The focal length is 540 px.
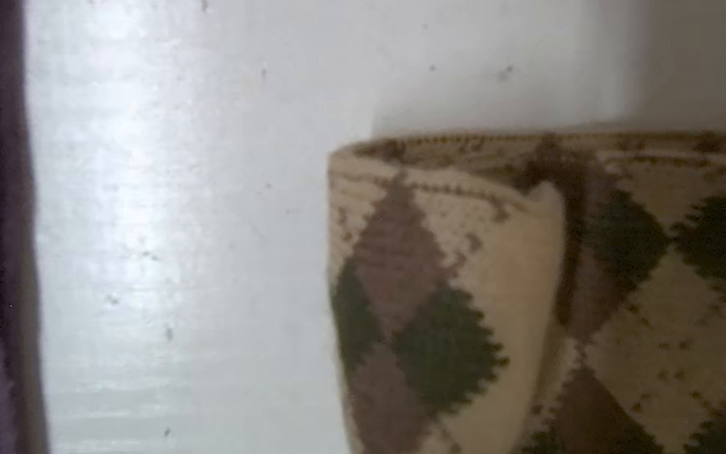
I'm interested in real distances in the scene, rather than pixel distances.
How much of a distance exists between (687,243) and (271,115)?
0.071 meters

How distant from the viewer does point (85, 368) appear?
0.103 metres

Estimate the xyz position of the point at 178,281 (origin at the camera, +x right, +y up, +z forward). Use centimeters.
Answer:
(-3.1, -0.8, 9.8)

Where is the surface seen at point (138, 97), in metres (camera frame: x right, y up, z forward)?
(-0.036, 0.020, 0.089)

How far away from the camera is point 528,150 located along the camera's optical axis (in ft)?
0.279

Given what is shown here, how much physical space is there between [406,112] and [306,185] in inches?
0.81

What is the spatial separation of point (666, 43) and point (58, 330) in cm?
11.4

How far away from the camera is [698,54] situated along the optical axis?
0.270 feet

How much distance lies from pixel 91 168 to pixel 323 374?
5.2 centimetres

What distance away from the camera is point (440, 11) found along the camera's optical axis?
0.083m

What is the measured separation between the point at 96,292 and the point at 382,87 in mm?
60

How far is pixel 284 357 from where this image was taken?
0.101 meters

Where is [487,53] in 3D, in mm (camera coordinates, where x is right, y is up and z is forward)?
(20, 26, 84)

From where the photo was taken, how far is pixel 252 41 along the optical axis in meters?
0.085

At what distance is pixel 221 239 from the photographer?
95mm

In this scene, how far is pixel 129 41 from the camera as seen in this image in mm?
86

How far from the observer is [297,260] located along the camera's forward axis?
0.096 metres
